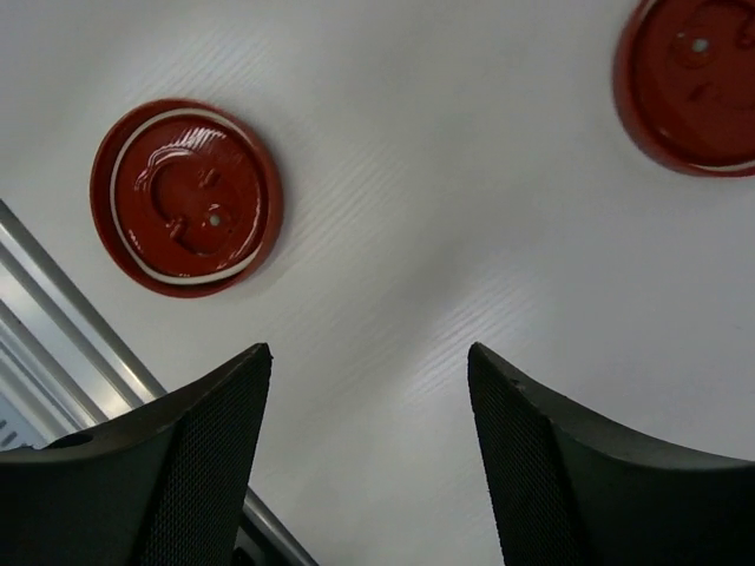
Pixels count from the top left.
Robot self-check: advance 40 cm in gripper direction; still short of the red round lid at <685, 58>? nope
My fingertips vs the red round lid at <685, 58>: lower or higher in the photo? lower
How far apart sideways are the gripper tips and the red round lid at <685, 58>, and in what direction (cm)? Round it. right: 16 cm
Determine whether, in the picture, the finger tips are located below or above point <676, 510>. above
